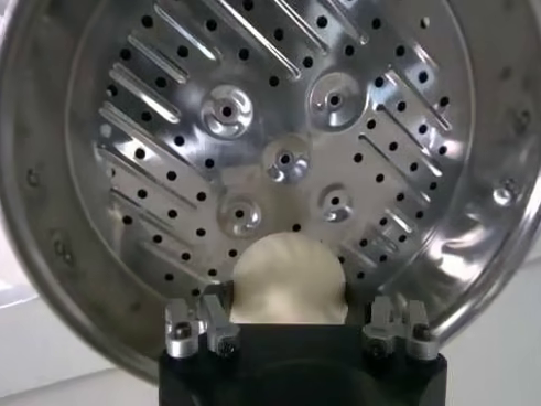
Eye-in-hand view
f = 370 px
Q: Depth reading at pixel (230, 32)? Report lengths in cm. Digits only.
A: 21.9
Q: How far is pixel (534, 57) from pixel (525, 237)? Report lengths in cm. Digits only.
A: 10.4
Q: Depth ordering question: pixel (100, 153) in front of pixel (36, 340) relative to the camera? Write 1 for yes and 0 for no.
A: 1
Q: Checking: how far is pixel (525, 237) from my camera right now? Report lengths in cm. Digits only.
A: 22.3
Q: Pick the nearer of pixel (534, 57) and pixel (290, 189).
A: pixel (534, 57)
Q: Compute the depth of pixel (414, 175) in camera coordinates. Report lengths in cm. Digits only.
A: 27.3
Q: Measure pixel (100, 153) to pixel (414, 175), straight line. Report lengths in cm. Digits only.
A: 22.1
